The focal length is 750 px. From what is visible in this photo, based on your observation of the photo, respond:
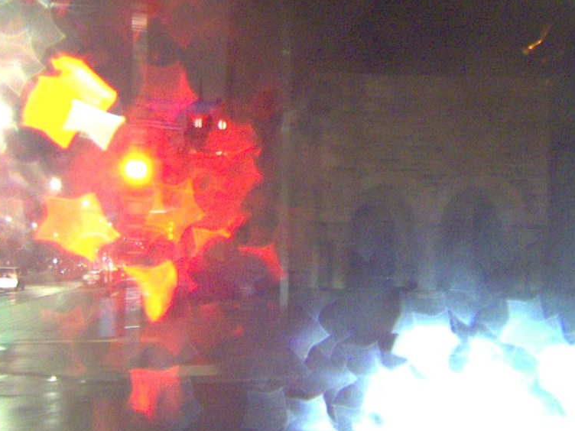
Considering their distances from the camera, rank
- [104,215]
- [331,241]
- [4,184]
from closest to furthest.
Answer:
[4,184] < [331,241] < [104,215]

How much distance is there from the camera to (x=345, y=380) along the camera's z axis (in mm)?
10311

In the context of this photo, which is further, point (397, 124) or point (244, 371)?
point (397, 124)

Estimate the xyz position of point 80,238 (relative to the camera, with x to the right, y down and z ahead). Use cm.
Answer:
(-1623, 169, 5780)

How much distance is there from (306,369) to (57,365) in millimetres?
3886

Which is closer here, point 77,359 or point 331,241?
point 77,359

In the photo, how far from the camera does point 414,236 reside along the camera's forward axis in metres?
23.2

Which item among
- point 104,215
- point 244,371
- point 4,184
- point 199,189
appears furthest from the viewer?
point 104,215

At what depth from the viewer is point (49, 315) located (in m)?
19.4

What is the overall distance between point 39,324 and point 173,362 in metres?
6.45

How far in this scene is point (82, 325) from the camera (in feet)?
55.0

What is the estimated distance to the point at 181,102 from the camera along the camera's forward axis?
11926 mm

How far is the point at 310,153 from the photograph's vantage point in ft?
74.1

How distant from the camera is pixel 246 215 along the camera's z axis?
123 ft

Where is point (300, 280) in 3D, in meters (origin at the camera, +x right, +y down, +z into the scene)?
(0.43, 2.27, 27.26)

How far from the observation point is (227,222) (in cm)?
3750

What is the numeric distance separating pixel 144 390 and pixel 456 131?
16.2m

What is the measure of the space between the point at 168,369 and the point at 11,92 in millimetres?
7443

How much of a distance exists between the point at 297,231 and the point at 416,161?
621 centimetres

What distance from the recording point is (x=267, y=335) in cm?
1474

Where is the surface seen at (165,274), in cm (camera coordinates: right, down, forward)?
(-401, 186, 2424)

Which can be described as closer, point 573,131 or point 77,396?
point 77,396

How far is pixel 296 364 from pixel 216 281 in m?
13.4
